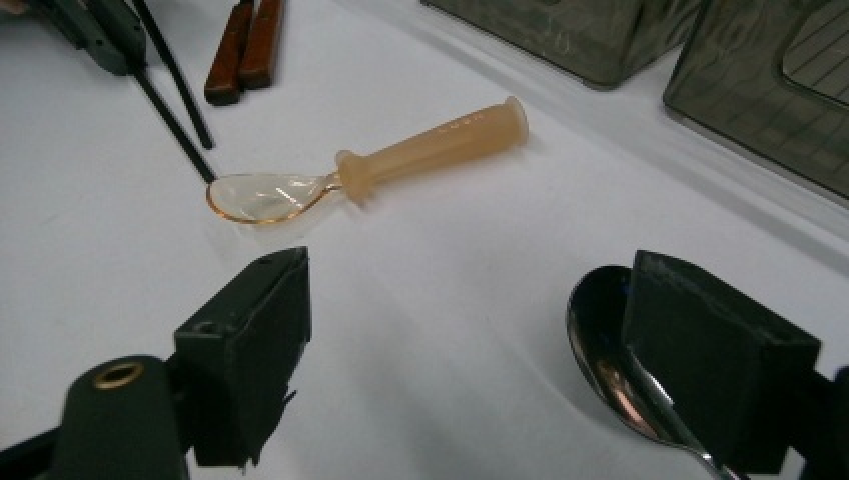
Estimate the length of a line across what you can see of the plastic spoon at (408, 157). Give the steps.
Physical span: about 12.7 cm
Edges: (215, 211), (525, 125)
Span in the image = sqrt((525 - 215)^2 + (211 - 125)^2) = 322 px
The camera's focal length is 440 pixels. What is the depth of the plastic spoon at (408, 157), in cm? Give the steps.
Depth = focal length * physical span / span in the image = 440 * 12.7 / 322 = 17.4 cm
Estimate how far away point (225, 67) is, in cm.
23.2
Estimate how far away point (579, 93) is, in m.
0.21
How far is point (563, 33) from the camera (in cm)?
20.5
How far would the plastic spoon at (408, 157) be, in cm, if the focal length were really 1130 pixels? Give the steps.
Depth = focal length * physical span / span in the image = 1130 * 12.7 / 322 = 44.6 cm
